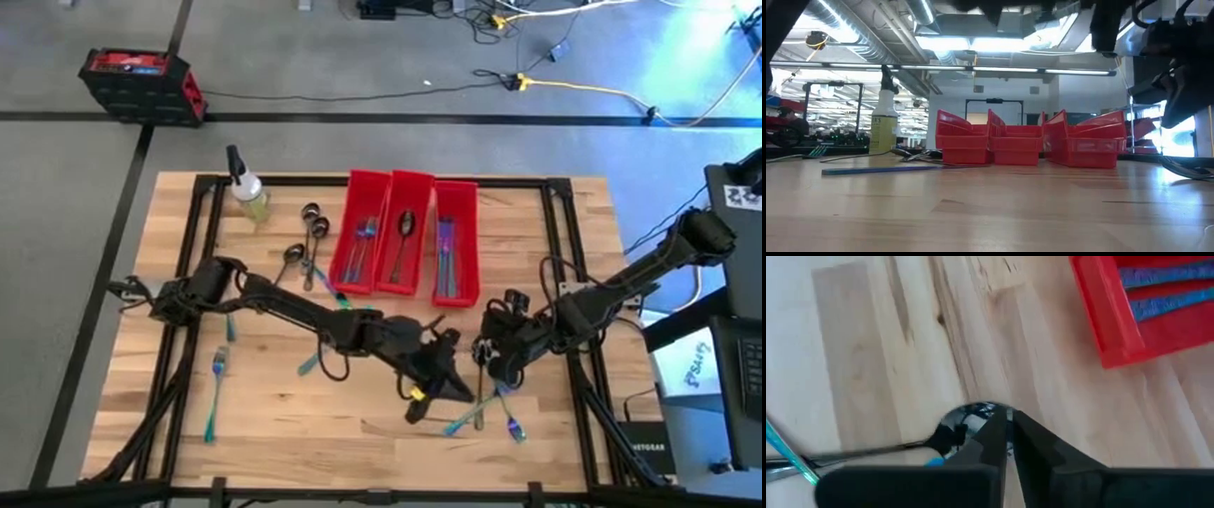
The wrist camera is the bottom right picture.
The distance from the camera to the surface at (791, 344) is 178 mm.
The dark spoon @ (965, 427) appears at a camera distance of 165 mm.
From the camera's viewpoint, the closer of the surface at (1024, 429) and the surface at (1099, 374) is the surface at (1024, 429).
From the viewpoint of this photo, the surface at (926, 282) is 190 mm away.
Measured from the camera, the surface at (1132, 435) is 173 mm away.
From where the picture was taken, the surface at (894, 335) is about 181 mm away.
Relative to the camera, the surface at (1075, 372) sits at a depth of 181 mm.
